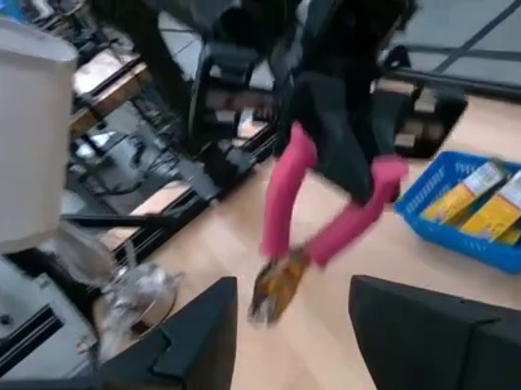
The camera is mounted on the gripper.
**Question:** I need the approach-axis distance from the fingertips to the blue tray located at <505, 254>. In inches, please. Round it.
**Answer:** About 11 in.

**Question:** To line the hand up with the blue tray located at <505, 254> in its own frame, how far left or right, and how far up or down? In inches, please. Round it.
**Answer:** 9 in right, 5 in down.

